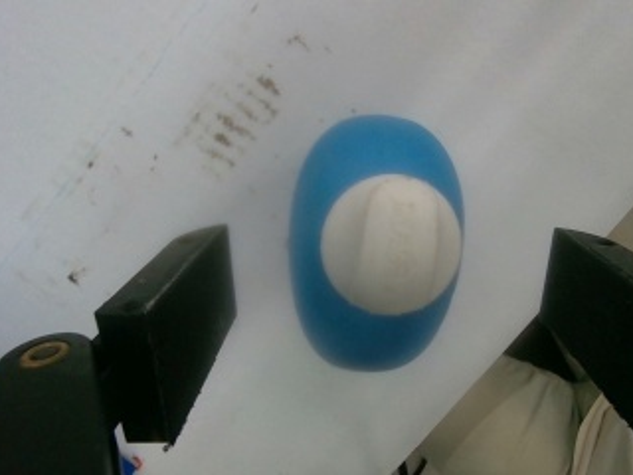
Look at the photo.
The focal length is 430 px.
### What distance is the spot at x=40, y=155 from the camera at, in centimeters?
About 28.6 cm

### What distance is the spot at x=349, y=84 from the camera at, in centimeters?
About 27.4 cm

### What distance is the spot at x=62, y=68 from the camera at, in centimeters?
About 27.9 cm

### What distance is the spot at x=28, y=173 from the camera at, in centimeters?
About 28.7 cm

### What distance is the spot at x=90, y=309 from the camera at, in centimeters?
About 29.6 cm

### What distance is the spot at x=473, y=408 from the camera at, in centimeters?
About 41.6 cm

